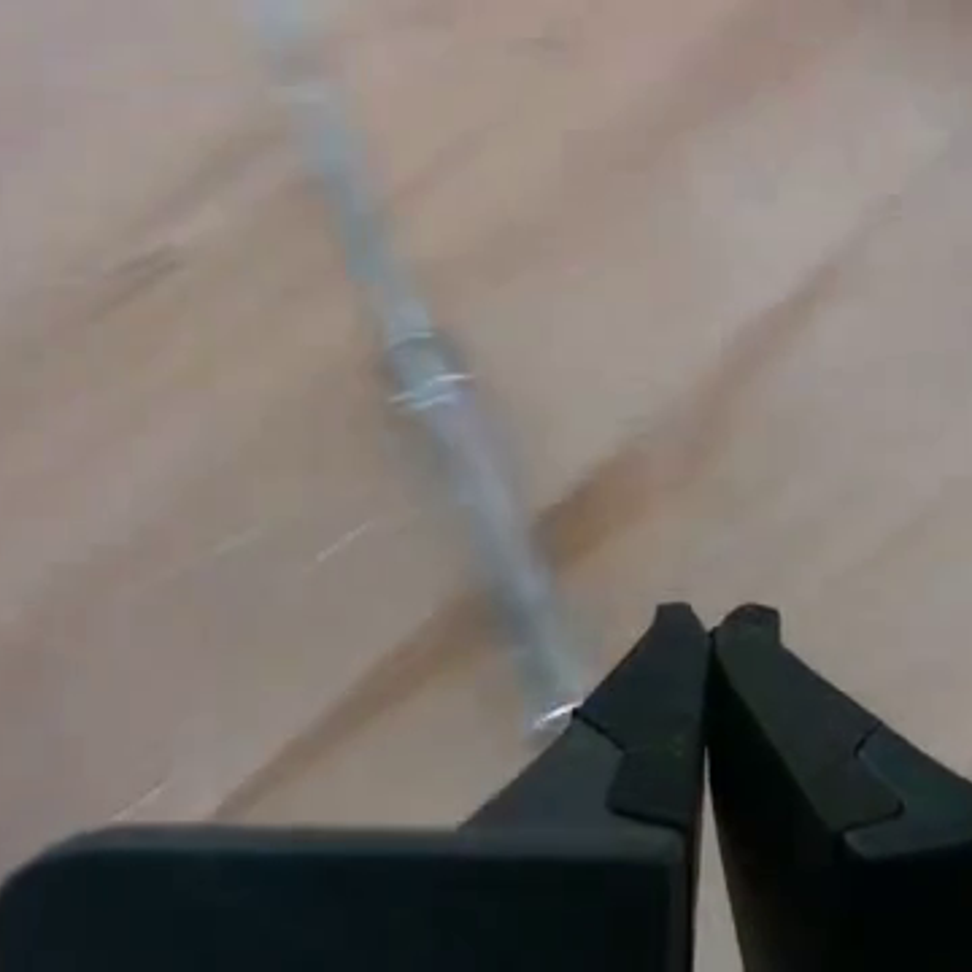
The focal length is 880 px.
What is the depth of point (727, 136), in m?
0.144
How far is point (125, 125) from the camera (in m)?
0.131
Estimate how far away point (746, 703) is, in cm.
8.0
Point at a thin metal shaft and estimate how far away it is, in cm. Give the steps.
Location: (427, 376)
Edge pixels: (386, 372), (449, 346)
Size in the image = sqrt((449 - 386)^2 + (372 - 346)^2) = 68 px
Physical size ≈ 1.1 cm
Depth = focal length * physical size / size in the image = 880 * 1.1 / 68 = 14.2 cm
